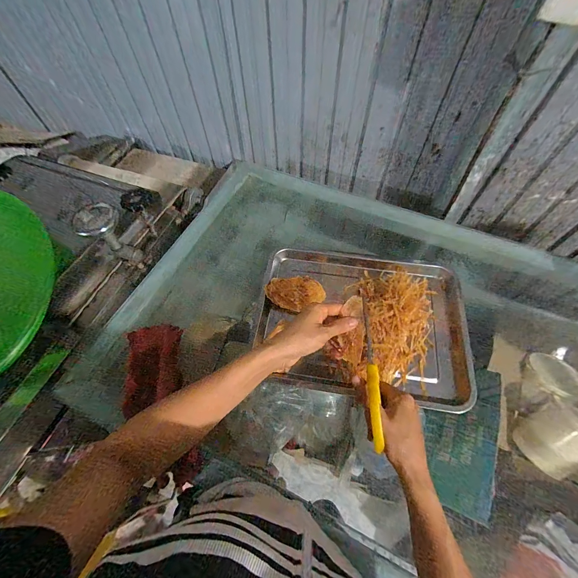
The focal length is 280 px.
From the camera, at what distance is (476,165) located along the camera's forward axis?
62.3cm

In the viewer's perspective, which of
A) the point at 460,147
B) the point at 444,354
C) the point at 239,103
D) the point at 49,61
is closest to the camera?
the point at 444,354

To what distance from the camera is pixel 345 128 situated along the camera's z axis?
0.770m

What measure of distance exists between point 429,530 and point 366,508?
0.963 meters

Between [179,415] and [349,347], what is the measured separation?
9.35 inches

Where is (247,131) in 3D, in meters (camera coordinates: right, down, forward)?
(-0.131, -0.498, 0.889)

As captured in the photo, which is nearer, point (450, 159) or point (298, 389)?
point (450, 159)

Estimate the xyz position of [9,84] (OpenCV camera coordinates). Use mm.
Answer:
(-1066, -780, 1073)

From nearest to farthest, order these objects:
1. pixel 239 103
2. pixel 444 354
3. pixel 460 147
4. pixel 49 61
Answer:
pixel 444 354 → pixel 460 147 → pixel 239 103 → pixel 49 61

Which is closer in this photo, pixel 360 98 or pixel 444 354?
pixel 444 354

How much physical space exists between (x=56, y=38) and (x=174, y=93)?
38.5cm

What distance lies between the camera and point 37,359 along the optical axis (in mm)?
534

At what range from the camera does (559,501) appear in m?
0.770

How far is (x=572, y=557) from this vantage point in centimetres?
71.6

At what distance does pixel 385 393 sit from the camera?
0.397 m

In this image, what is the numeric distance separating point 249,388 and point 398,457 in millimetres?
198

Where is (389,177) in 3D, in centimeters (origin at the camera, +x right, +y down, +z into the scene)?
(30.2, -33.4, 83.9)

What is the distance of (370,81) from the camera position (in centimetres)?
65.9

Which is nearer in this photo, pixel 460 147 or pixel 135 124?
pixel 460 147

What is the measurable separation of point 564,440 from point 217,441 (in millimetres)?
1028

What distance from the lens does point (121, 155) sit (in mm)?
1020

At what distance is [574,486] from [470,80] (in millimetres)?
1117

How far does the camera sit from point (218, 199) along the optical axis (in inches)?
28.42
